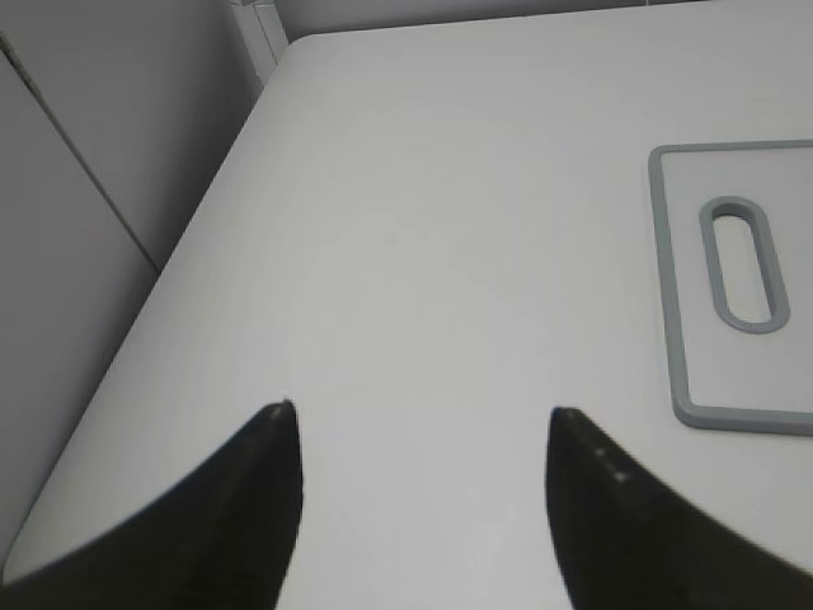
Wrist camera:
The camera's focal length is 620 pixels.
How far away does the board at column 678, row 318 sit from the point where this was shot in inches?
Answer:
14.7
Should the TCP slide left or right to align with the board at column 678, row 318?
Answer:
right
